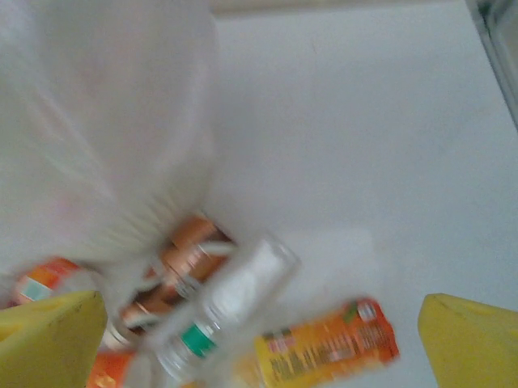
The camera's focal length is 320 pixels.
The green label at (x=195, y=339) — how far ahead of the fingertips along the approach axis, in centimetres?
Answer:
13.4 cm
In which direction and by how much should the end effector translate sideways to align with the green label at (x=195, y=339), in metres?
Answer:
left 0.061 m
